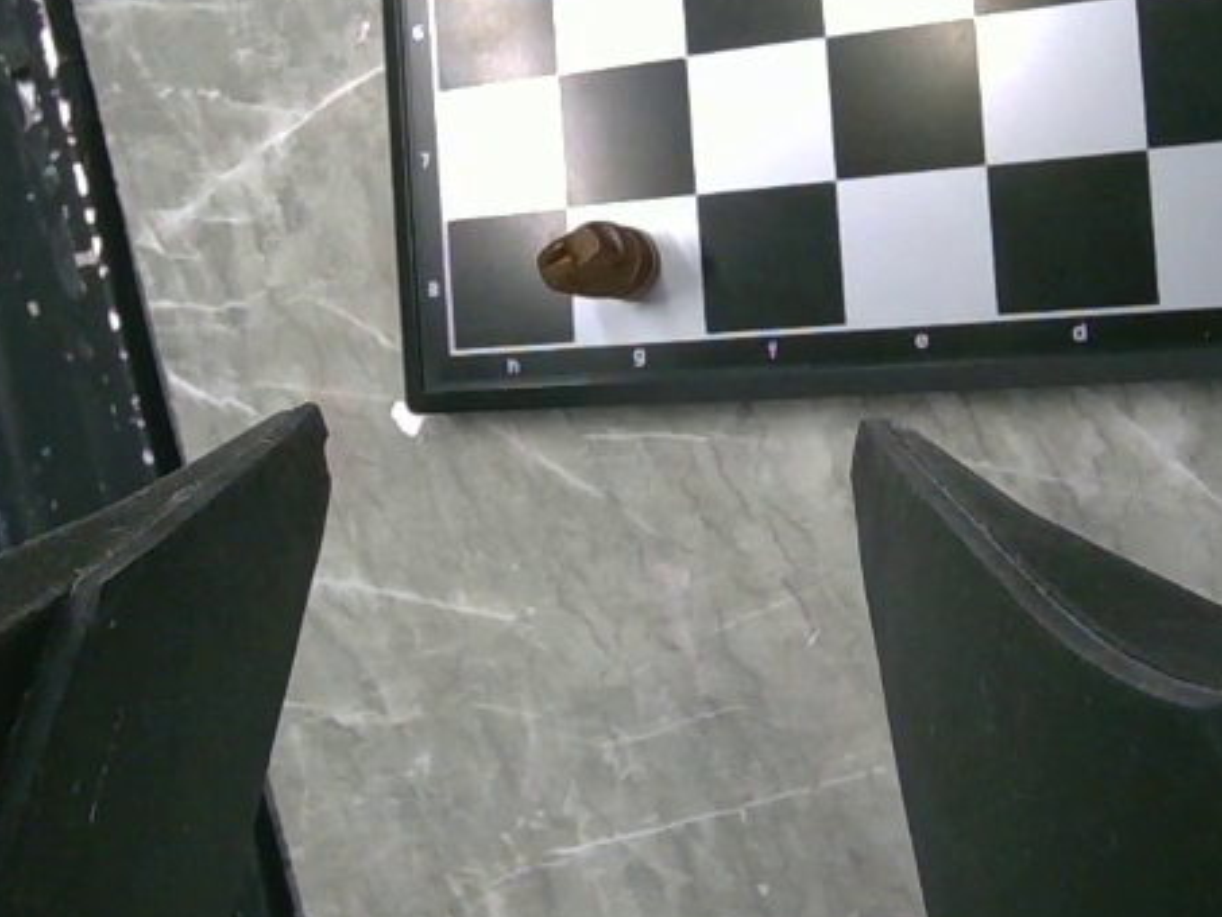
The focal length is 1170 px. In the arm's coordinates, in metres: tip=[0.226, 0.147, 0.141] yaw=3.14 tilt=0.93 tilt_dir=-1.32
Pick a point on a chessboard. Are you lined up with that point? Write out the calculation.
Chessboard: pixel (1118, 14)
Going straight down, the gripper lands at: (772, 390)
Gap right in the picture ~ 0.072 m
Gap up in the picture ~ 0.077 m
Picture right, in the arm's axes = (cos(yaw), sin(yaw)) = (cos(3.14), sin(3.14)) = (-1.000, 0.002)
Picture up, in the arm's axes = (-sin(yaw), cos(yaw)) = (-0.002, -1.000)
Move = gap right * picture right + gap up * picture up = 0.072 * (-1.000, 0.002) + 0.077 * (-0.002, -1.000) = (-0.072, -0.077) m
New position = tip + move = (0.226, 0.147) + (-0.072, -0.077) = (0.154, 0.070) m
Length of the move = sqrt((-0.072)**2 + (-0.077)**2) = 0.105 m
Lined up (within 0.02 m)? 0.105 >= 0.02, so no
